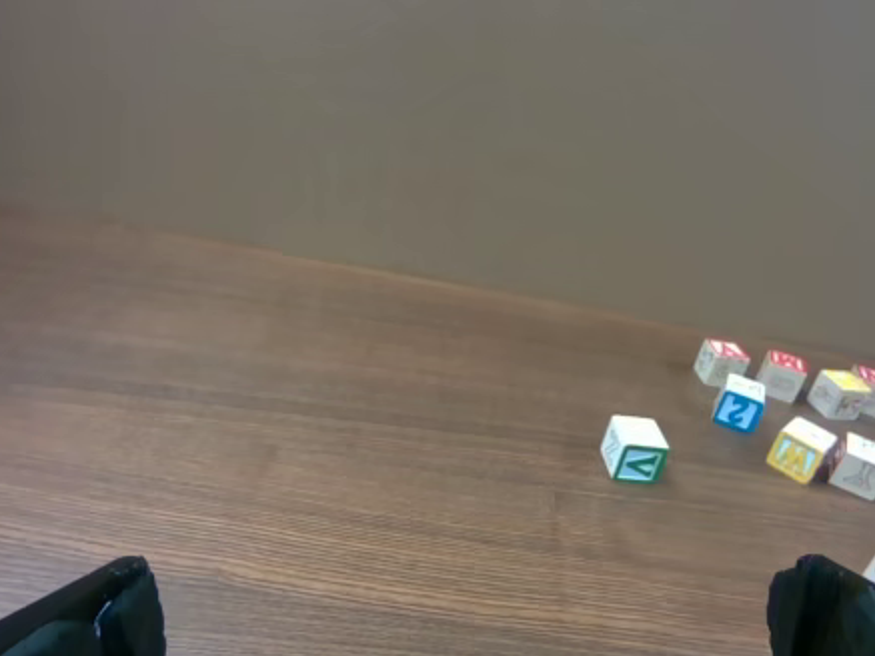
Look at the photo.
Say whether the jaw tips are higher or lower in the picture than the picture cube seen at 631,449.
lower
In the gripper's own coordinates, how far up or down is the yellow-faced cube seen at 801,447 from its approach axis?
0.171 m down
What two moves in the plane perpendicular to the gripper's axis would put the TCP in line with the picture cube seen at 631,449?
0.093 m right and 0.148 m down
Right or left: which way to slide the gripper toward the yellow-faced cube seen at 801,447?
right
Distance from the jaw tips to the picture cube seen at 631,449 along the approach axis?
0.259 m
